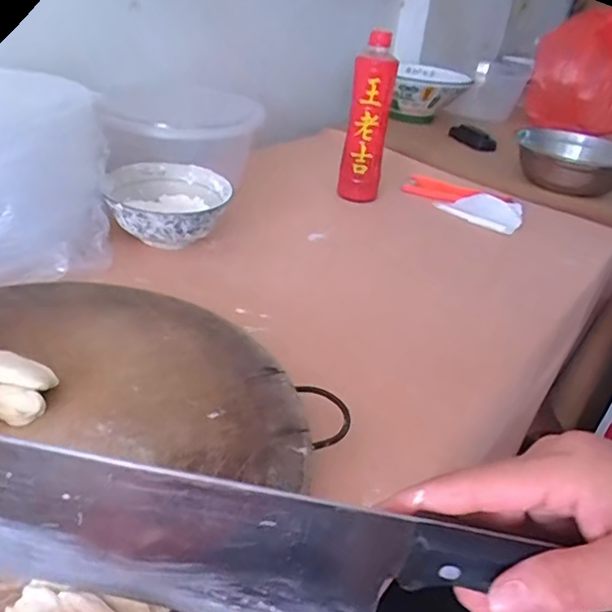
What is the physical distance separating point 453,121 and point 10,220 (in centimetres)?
94.3

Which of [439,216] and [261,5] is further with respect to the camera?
[261,5]

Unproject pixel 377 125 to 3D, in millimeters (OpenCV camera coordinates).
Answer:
(100, -254, 793)

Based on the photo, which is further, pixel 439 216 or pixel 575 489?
pixel 439 216

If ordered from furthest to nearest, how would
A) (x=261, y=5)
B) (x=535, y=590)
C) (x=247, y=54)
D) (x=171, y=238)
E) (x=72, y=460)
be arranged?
(x=247, y=54)
(x=261, y=5)
(x=171, y=238)
(x=72, y=460)
(x=535, y=590)

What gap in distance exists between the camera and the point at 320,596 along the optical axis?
231 mm

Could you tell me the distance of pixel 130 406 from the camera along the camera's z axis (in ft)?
1.240

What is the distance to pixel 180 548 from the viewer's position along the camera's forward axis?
0.226 metres

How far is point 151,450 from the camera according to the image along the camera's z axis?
1.142 feet

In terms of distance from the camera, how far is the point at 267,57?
1146mm

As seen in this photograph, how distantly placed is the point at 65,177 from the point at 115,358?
0.777ft

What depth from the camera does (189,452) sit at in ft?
1.149

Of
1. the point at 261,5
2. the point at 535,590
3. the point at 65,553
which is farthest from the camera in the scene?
the point at 261,5

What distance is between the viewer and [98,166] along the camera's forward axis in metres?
0.600

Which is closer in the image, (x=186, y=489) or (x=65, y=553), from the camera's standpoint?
(x=186, y=489)

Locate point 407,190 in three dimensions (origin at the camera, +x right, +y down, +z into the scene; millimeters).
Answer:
(160, -182, 889)

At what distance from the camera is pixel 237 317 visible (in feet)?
1.810

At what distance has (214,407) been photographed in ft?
1.256

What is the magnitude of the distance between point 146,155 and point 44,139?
7.00 inches

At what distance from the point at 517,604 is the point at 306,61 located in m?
1.134

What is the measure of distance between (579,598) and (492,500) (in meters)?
0.039

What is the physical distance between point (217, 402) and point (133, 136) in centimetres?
42.2

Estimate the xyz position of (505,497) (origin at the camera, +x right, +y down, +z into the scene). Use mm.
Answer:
(72, 69, 204)
